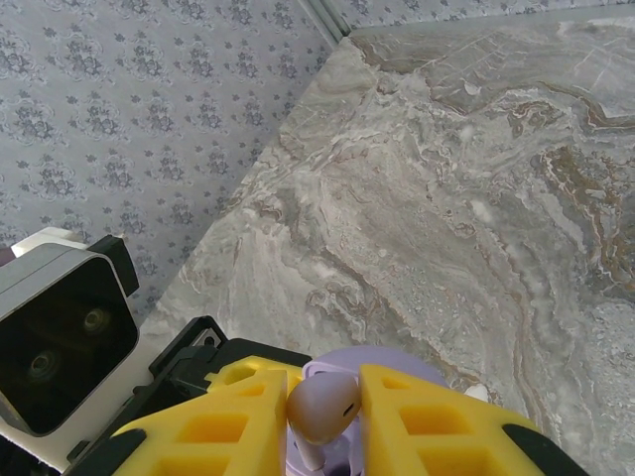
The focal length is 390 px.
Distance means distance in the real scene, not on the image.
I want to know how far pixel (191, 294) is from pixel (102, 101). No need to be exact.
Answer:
About 33 centimetres.
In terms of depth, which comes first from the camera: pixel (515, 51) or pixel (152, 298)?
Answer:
Pixel (515, 51).
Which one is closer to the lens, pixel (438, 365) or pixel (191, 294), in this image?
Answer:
Pixel (438, 365).
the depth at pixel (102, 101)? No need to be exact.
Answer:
About 58 centimetres.
